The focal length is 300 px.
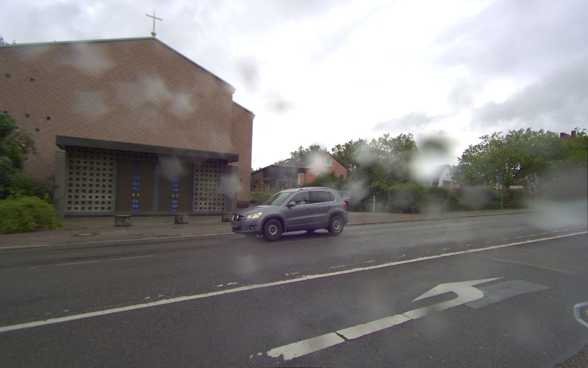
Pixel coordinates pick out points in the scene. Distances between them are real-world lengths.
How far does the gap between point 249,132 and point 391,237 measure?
21.7 m

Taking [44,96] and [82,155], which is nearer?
[82,155]

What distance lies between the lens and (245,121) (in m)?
28.4

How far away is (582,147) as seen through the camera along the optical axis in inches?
1758

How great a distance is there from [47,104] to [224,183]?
37.8ft

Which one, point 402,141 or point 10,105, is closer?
point 10,105

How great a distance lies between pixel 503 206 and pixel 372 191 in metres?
14.0

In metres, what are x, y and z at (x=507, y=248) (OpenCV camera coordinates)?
(5.23, 1.48, 7.46)

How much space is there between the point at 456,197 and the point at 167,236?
22301 mm

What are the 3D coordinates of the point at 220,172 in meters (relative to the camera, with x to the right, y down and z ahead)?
(-5.21, -0.93, 20.67)

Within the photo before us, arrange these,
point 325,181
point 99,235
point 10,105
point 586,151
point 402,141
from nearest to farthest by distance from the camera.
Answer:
1. point 99,235
2. point 10,105
3. point 325,181
4. point 586,151
5. point 402,141

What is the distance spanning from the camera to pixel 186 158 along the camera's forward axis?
773 inches

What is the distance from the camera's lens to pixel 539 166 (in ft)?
153

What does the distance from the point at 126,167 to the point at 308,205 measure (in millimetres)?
12957

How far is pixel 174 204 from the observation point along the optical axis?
1922cm

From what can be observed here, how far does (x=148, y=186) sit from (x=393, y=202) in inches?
640

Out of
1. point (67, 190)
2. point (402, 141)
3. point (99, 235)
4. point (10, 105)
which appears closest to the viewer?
point (99, 235)

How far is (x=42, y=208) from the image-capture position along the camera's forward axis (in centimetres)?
1102

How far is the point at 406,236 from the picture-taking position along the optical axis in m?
9.40

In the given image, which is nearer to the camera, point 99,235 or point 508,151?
point 99,235

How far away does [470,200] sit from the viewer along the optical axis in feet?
83.6

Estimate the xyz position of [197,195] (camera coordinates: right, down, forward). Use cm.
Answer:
(-649, 57, 1982)

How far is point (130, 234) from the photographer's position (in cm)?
1005
